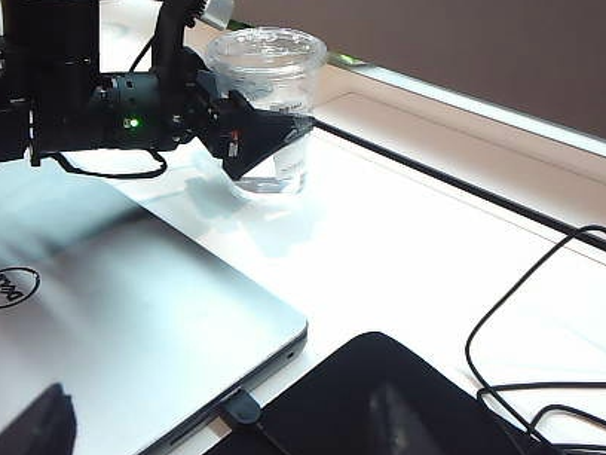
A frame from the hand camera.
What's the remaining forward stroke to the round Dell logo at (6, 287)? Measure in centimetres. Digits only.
25.3
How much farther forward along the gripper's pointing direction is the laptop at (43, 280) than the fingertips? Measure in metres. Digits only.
0.260
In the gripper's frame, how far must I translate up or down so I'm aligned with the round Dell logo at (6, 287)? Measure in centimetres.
down by 21.7
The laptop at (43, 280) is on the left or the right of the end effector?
left
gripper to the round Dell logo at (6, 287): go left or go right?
left
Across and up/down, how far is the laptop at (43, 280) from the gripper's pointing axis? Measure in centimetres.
left by 15.3, down by 21.7
